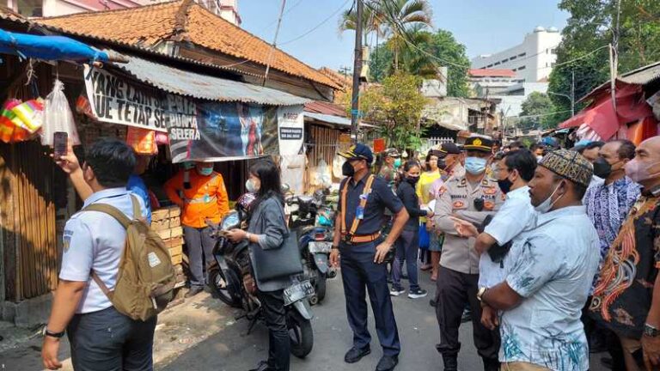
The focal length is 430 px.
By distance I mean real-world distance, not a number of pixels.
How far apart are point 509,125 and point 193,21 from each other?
58.9 meters

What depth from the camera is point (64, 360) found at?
3906mm

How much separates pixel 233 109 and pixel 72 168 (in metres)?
3.63

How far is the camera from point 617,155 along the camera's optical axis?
11.8 feet

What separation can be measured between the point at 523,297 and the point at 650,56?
996 inches

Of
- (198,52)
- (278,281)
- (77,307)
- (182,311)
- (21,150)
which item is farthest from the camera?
(198,52)

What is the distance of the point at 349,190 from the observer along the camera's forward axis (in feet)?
12.9

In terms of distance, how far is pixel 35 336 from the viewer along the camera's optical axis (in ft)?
13.9

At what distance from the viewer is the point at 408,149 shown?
17.5 metres

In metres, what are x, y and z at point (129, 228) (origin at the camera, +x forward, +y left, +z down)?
(2.20, 1.03, 0.22)

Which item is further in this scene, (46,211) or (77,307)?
(46,211)

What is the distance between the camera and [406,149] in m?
17.5

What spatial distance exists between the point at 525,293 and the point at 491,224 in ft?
2.02

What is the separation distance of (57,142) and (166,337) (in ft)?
8.52

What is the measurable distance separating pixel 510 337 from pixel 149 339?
1.94m

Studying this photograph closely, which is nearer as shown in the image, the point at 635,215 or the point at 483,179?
the point at 635,215

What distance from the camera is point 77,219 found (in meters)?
2.07

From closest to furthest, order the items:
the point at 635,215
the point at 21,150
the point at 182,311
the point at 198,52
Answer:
1. the point at 635,215
2. the point at 21,150
3. the point at 182,311
4. the point at 198,52

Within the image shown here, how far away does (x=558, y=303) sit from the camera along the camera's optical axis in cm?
199

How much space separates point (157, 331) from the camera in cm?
456

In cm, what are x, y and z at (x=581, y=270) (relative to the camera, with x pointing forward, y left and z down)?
(195, -114, 38)

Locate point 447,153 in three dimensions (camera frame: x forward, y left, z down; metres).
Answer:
(5.82, -1.59, -0.44)

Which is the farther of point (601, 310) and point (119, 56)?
point (119, 56)
